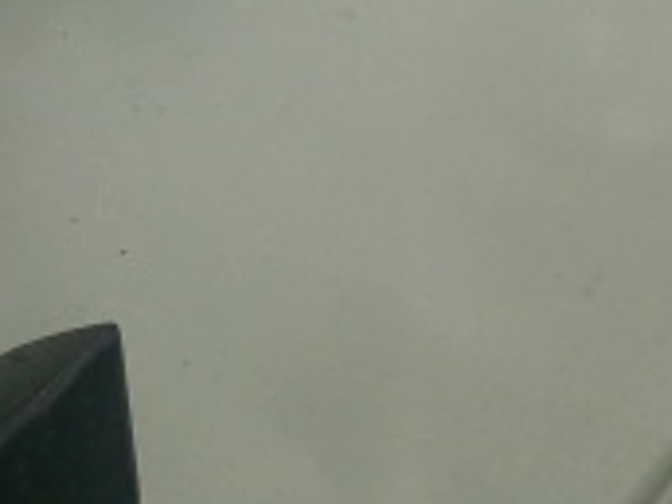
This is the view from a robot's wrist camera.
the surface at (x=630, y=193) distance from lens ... 21.2 centimetres
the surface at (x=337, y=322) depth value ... 21.3 centimetres
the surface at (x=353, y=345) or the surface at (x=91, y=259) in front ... the surface at (x=353, y=345)
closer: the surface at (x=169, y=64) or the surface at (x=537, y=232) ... the surface at (x=537, y=232)
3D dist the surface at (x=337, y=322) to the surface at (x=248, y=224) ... 4.2 centimetres
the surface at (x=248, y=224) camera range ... 23.7 centimetres
